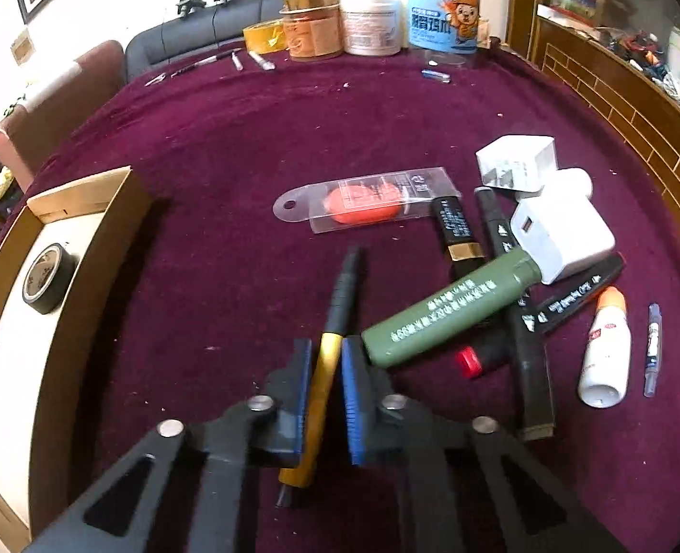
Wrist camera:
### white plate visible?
no

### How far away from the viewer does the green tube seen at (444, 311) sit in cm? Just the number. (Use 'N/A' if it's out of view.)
11.1

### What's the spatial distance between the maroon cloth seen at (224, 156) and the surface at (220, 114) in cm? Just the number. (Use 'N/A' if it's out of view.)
9.3

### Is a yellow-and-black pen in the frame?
yes

